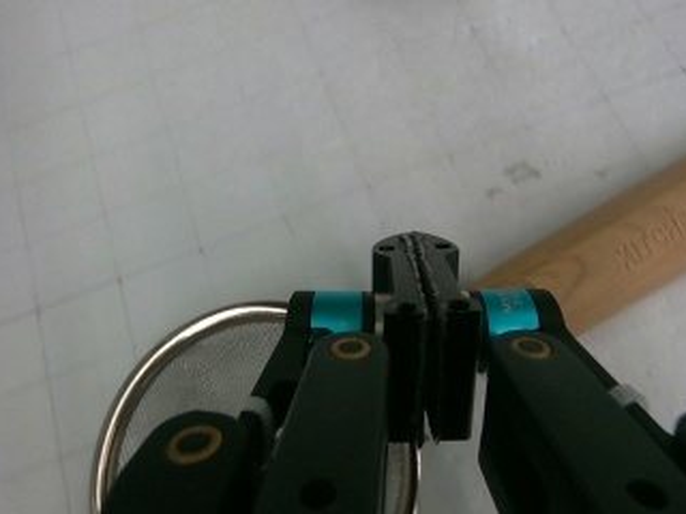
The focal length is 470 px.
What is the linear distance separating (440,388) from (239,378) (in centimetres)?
4.9

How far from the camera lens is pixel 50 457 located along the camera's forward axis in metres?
0.117

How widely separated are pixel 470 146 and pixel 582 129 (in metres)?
0.031

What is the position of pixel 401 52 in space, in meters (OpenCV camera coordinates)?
(0.018, -0.061, 0.137)

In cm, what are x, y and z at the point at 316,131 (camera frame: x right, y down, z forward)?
(-0.7, -3.6, 13.3)

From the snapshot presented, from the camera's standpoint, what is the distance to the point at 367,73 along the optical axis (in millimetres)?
137

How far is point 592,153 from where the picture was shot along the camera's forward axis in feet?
0.399

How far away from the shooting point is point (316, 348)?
0.067 metres

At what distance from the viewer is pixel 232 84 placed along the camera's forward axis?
14.1 centimetres

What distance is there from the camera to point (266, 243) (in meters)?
0.125

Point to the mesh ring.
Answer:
[174,354]

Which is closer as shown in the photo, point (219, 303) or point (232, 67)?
point (219, 303)

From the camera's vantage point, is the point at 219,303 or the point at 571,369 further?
the point at 219,303

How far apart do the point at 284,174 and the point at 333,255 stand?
28 mm

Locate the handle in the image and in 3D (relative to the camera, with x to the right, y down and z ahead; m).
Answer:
[680, 225], at (0.076, -0.007, 0.101)

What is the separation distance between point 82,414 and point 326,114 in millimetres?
102

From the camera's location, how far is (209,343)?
0.352 ft

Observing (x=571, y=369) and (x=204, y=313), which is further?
(x=204, y=313)

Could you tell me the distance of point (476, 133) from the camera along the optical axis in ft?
0.417
